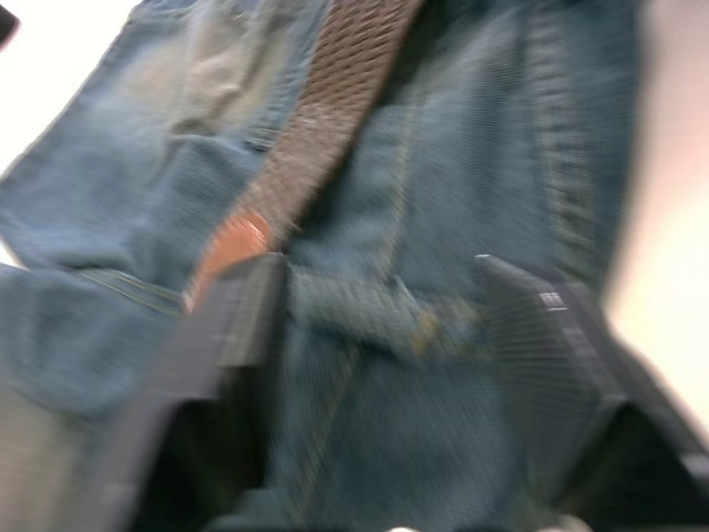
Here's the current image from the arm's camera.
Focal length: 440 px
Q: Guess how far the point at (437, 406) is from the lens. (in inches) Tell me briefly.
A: Estimated at 4.0in.
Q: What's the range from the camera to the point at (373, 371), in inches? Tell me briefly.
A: Depth: 4.4in.
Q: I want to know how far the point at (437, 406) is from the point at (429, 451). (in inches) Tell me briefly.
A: Approximately 0.4in.
